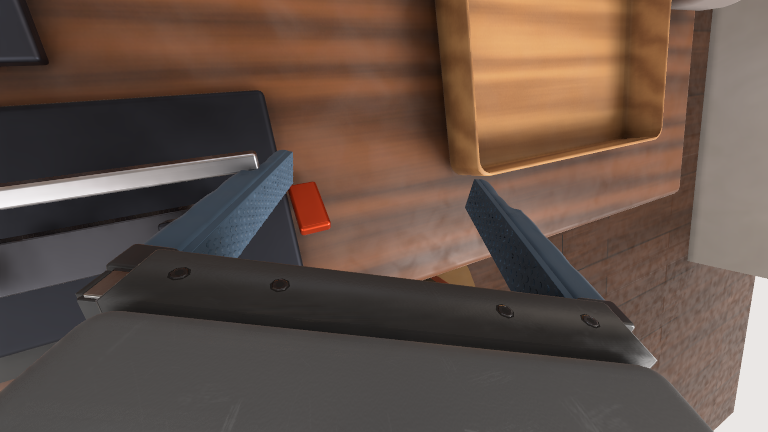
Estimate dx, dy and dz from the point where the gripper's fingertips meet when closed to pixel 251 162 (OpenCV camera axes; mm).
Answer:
(-72, -4, -50)

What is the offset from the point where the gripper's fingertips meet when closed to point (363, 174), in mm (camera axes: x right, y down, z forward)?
(-20, -17, 85)

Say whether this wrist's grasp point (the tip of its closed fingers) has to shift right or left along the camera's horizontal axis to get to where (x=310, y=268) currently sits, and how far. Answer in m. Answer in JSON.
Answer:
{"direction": "left", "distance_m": 0.020}

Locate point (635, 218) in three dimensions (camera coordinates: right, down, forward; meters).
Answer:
(1.633, 0.016, 1.855)

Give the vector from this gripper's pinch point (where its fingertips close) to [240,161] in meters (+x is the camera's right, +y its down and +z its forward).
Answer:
(-0.077, -0.004, -0.052)

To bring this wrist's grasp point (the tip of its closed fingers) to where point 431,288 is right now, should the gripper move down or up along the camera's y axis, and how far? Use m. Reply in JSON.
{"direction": "down", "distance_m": 0.045}

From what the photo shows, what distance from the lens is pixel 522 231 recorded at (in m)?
0.142

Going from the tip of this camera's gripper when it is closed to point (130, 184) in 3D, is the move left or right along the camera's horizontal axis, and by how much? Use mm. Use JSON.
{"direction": "left", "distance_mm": 122}

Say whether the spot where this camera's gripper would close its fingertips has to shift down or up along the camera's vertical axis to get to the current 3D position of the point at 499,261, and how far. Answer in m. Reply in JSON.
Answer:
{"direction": "down", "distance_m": 0.050}

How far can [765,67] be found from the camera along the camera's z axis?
168.8 cm

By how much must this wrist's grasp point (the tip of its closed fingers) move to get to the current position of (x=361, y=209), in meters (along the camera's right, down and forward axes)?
(-0.023, 0.019, 0.090)

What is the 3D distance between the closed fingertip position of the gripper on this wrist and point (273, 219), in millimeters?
111

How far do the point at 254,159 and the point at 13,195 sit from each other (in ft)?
0.320

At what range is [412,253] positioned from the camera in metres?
0.329

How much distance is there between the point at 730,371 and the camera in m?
2.939

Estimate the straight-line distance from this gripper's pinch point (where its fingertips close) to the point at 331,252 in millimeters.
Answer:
118

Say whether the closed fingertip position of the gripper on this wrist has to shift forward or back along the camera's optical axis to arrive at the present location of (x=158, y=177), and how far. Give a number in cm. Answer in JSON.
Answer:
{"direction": "back", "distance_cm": 6.5}

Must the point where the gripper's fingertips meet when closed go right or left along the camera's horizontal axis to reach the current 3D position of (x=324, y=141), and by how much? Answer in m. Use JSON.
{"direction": "left", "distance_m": 0.056}
